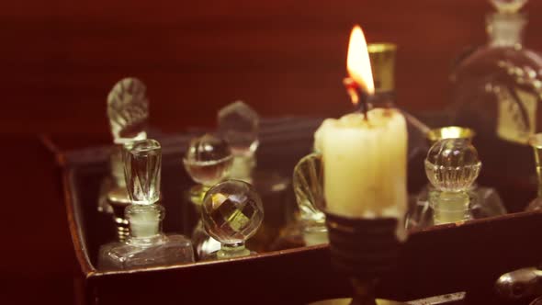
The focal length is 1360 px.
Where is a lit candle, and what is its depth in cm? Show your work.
Pixel: (365, 152)
Edge pixels: (357, 27), (368, 216)
Apparent size = √((368 − 357)² + (216 − 27)²) = 189 px
Actual size ≈ 4.7 cm
Distance = focal length × actual size / apparent size = 1360 × 4.7 / 189 = 33.8 cm
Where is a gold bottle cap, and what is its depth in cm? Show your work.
Pixel: (449, 133)
Edge pixels: (426, 136), (475, 132)
Apparent size = √((475 − 426)² + (136 − 132)²) = 49 px
Actual size ≈ 1.7 cm
Distance = focal length × actual size / apparent size = 1360 × 1.7 / 49 = 47.2 cm
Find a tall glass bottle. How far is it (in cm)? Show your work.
Pixel: (144, 216)
Edge pixels: (142, 140), (146, 265)
Apparent size = √((146 − 142)² + (265 − 140)²) = 125 px
Actual size ≈ 3.8 cm
Distance = focal length × actual size / apparent size = 1360 × 3.8 / 125 = 41.3 cm
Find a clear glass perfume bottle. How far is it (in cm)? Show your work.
Pixel: (122, 133)
Edge pixels: (118, 238), (131, 78)
Apparent size = √((131 − 118)² + (238 − 78)²) = 161 px
Actual size ≈ 5.7 cm
Distance = focal length × actual size / apparent size = 1360 × 5.7 / 161 = 48.1 cm
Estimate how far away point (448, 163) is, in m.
0.41
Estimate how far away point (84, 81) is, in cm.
64.9
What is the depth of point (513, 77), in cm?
53.1
